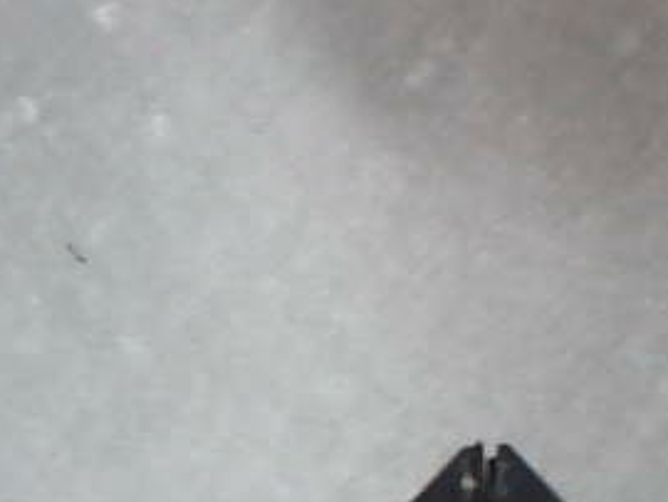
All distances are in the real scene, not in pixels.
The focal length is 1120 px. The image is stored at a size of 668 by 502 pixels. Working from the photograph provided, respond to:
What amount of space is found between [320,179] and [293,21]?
0.081m

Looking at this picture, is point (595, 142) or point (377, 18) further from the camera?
point (377, 18)

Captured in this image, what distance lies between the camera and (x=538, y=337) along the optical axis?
0.452 metres

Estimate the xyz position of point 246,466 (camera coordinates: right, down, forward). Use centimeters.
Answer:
(-3.9, 9.7, 51.5)

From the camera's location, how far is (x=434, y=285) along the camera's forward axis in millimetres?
481

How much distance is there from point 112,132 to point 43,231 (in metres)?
0.063

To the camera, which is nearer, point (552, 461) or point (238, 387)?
point (552, 461)

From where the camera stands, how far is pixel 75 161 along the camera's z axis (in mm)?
598

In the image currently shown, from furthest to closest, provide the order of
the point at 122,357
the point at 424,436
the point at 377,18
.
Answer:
the point at 122,357
the point at 377,18
the point at 424,436

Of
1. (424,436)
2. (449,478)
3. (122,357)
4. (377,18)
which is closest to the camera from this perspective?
(449,478)

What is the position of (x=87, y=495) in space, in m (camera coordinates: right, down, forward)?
(-0.116, 0.117, 0.558)

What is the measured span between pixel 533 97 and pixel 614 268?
0.083m

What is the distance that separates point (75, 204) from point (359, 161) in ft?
0.541

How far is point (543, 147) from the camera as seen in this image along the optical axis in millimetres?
465

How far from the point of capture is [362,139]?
511mm

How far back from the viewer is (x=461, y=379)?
18.39 inches

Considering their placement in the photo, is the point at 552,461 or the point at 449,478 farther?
the point at 552,461

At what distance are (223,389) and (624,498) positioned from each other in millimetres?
195

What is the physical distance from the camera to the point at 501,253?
467 millimetres

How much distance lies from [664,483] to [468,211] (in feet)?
0.460

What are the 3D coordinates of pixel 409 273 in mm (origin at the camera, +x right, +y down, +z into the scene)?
(33, 10, 488)

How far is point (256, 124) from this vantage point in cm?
54.3

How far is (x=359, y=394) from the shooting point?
0.491 metres
